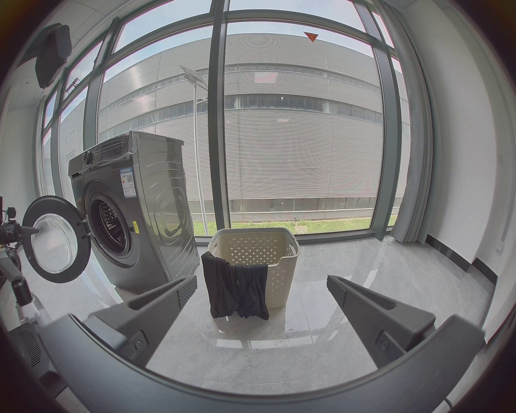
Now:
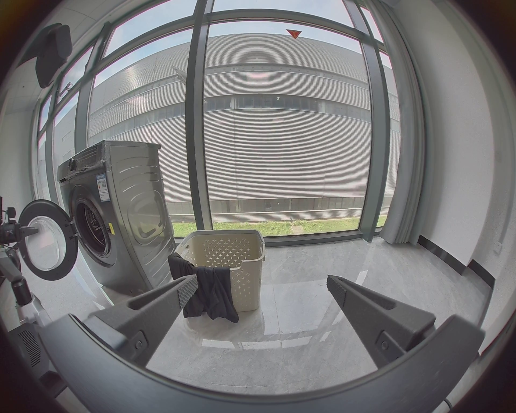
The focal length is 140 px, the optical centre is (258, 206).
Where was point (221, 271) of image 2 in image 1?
[259, 269]
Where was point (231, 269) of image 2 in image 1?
[269, 266]
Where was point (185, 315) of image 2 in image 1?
[215, 315]
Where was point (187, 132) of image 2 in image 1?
[210, 129]
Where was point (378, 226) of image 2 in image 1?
[389, 225]
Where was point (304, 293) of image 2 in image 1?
[326, 289]
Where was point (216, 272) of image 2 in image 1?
[254, 269]
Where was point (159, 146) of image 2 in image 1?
[182, 142]
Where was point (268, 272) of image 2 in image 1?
hidden
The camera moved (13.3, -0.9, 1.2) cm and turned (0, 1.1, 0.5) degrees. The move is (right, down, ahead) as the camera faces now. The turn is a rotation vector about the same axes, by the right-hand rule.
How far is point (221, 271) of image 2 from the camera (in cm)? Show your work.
Match in image 1: (259, 269)
Lens distortion: too large to triangulate
Estimated depth ≈ 47.8 cm
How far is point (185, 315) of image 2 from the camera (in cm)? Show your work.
Match in image 1: (215, 315)
Lens distortion: too large to triangulate
Estimated depth ≈ 48.4 cm
